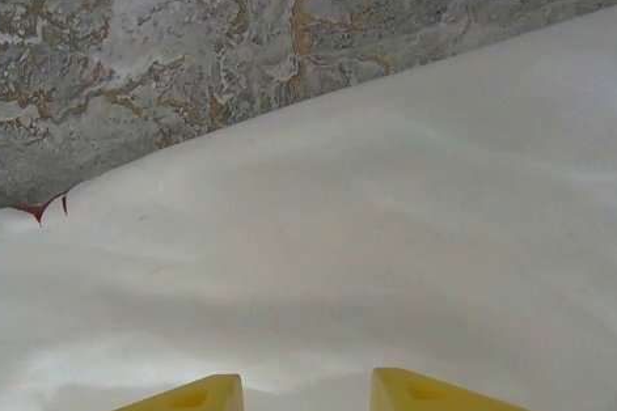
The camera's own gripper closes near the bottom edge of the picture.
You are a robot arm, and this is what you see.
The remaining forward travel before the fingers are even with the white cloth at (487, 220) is 5 cm.
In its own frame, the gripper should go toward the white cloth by 5 cm to the right and 1 cm up.
